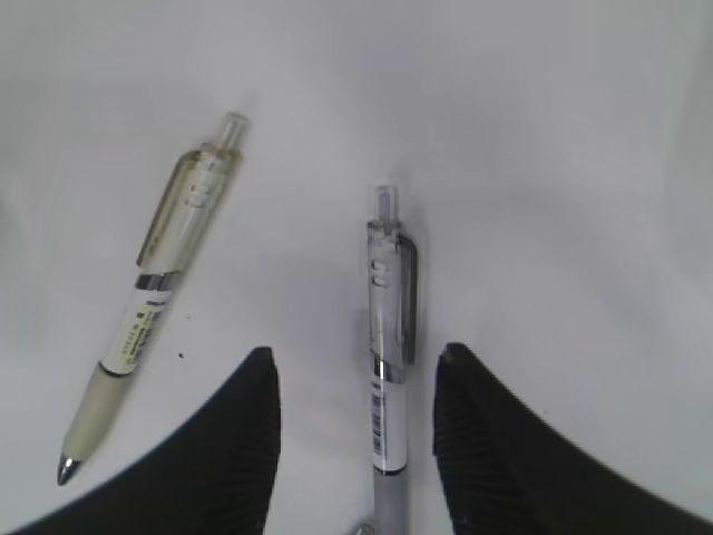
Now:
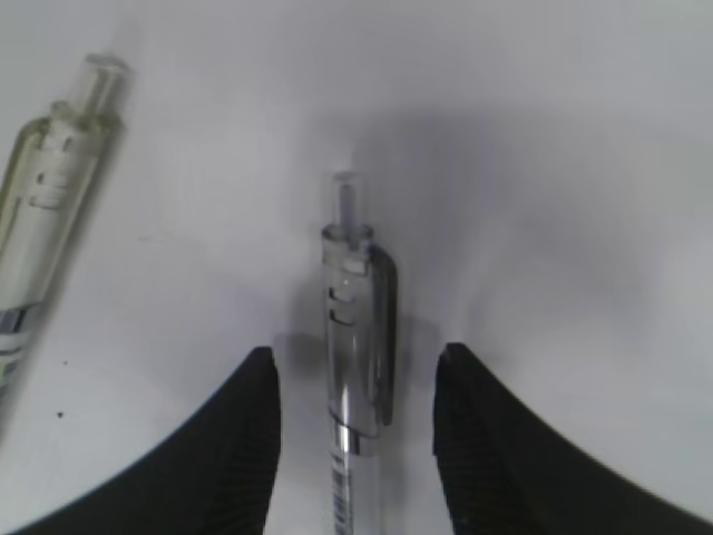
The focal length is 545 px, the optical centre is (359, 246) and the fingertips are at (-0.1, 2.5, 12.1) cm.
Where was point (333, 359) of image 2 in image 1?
[374, 312]
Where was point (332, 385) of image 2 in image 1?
[373, 331]
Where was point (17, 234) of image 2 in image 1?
[172, 223]
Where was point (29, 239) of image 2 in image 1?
[180, 226]
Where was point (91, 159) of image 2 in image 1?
[222, 177]
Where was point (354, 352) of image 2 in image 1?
[388, 307]
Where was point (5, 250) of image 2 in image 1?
[163, 233]
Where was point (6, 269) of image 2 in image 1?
[162, 245]
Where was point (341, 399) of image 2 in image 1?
[378, 340]
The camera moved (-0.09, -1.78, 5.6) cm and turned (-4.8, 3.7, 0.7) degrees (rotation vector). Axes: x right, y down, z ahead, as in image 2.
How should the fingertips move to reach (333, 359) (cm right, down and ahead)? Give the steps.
In image 1: (374, 312)
Lens distortion: small
Corrected for the turn = (374, 312) rotated by (4.8, -3.7, -0.7) degrees = (339, 266)
Disparity in y = 266 - 359 = -93 px
Pixels from centre = 266 - 246 = 20 px
Depth = (focal length * move down - pixels from centre * move ahead) / disparity = (545 * (-1.78) - 20 * 5.6) / (-93) = (-970.1 - 112) / (-93) = -1082.1 / (-93) = 11.6 cm
Right of the camera = (x - centre x) * depth / focal length = (333 - 359) * 11.6 / 545 = -0.6 cm
Down from the camera = (y - centre y) * depth / focal length = (359 - 246) * 11.6 / 545 = 2.4 cm
From the fingertips = (right, down, depth) - fingertips = (-0.6, 2.4, 11.6) - (-0.1, 2.5, 12.1) = (-0.5, -0.1, -0.5) cm
Is that point where the fingertips would close? yes
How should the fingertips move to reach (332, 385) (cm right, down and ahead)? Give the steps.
In image 1: (373, 331)
Lens distortion: small
Corrected for the turn = (373, 331) rotated by (4.8, -3.7, -0.7) degrees = (339, 285)
Disparity in y = 285 - 385 = -100 px
Pixels from centre = 285 - 246 = 39 px
Depth = (focal length * move down - pixels from centre * move ahead) / disparity = (545 * (-1.78) - 39 * 5.6) / (-100) = (-970.1 - 218.4) / (-100) = -1188.5 / (-100) = 11.9 cm
Right of the camera = (x - centre x) * depth / focal length = (332 - 359) * 11.9 / 545 = -0.6 cm
Down from the camera = (y - centre y) * depth / focal length = (385 - 246) * 11.9 / 545 = 3.0 cm
From the fingertips = (right, down, depth) - fingertips = (-0.6, 3.0, 11.9) - (-0.1, 2.5, 12.1) = (-0.5, 0.5, -0.2) cm
Is that point where the fingertips would close? yes
